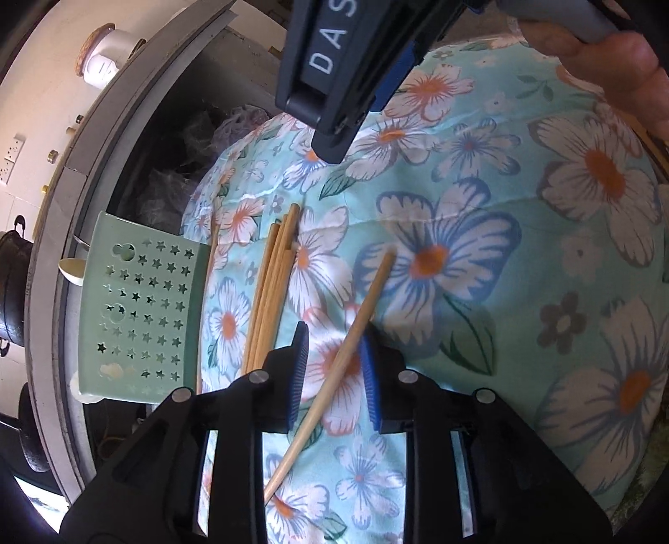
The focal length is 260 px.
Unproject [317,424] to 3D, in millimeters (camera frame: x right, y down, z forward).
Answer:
(-10, 84, 118)

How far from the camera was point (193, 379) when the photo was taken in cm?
23.2

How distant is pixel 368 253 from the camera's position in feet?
0.424

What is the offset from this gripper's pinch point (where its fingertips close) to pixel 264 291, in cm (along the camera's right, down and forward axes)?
(-4.9, -1.7, 4.2)

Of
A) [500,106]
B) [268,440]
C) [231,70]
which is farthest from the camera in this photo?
[231,70]

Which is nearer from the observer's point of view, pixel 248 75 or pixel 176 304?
pixel 176 304

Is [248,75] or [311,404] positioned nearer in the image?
[311,404]

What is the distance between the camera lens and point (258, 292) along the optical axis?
176 millimetres

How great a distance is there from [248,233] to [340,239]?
11.5 centimetres

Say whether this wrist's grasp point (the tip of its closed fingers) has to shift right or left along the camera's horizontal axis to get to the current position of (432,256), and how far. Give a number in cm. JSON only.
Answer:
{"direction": "right", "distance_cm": 4.3}

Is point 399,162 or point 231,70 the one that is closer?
point 399,162

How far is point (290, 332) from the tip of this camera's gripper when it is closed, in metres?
0.034

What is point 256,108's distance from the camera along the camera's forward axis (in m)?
0.585

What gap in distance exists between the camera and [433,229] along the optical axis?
11.1 centimetres

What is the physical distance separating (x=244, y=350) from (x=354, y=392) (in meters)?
0.098

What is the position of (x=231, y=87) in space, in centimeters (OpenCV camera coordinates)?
(-27.1, -45.9, 50.3)

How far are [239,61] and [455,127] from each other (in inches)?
25.03

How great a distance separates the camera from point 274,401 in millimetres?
71

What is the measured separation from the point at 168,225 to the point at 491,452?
2.218 feet

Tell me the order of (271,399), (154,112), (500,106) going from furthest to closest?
(154,112)
(500,106)
(271,399)

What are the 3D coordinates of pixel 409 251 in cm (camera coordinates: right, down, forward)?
(3.4, -0.7, 11.7)

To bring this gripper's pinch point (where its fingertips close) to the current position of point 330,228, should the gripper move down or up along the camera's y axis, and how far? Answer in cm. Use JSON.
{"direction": "up", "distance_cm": 5.7}

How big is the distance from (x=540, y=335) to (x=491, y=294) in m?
0.026

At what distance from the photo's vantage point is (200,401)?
2.67 inches

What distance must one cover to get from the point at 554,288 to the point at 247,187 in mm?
280

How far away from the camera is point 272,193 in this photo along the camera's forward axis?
0.222 metres

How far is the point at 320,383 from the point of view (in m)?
0.126
